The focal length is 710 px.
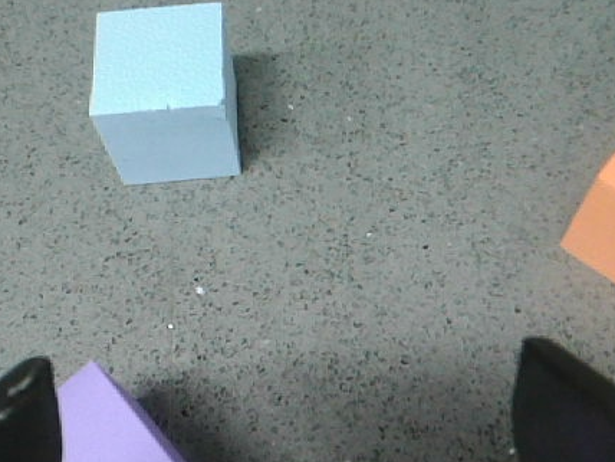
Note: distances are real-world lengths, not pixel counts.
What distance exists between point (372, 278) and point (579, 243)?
0.09m

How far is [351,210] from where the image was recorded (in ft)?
1.13

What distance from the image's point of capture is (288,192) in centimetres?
35.2

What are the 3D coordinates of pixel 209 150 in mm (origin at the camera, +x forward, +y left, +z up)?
(335, 47, 38)

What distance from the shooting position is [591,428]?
0.09m

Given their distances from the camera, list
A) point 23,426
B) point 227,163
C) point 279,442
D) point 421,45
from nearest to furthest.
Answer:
1. point 23,426
2. point 279,442
3. point 227,163
4. point 421,45

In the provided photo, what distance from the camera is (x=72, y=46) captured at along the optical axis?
0.40m

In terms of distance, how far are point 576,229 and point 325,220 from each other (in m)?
0.11

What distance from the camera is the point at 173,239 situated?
1.124ft

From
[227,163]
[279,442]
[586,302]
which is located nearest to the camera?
[279,442]

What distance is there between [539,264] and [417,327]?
64 millimetres

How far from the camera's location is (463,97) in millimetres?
373

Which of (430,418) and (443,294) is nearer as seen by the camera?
(430,418)

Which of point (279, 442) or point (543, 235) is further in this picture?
point (543, 235)

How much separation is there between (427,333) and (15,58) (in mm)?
276

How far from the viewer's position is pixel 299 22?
0.40m

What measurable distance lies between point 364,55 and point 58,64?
0.17 m

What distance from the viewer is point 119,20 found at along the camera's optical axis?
328 mm

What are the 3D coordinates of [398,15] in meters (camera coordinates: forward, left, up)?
(0.401, -0.052, 0.122)

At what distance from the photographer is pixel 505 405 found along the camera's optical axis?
30.1 centimetres

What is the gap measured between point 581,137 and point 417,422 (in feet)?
0.54

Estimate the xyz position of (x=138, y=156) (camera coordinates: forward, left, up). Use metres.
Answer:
(0.334, 0.081, 0.036)
